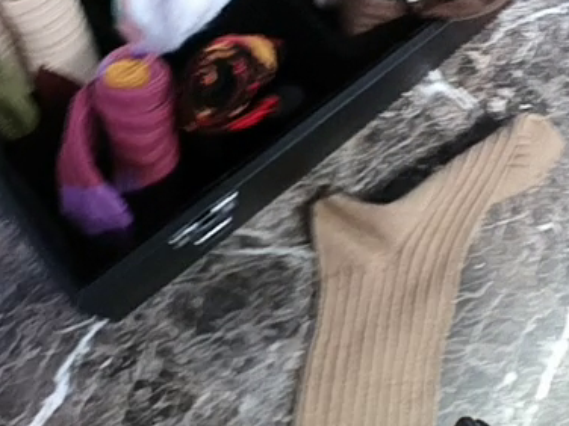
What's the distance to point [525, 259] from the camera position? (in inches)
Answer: Roughly 11.4 in from the viewpoint.
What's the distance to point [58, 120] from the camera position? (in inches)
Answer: Roughly 9.9 in from the viewpoint.
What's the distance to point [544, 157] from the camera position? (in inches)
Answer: Roughly 11.6 in from the viewpoint.
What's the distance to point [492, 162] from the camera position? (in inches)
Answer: Roughly 11.1 in from the viewpoint.
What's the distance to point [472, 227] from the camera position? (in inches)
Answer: Roughly 10.9 in from the viewpoint.
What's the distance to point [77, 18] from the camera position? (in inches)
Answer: Roughly 9.4 in from the viewpoint.
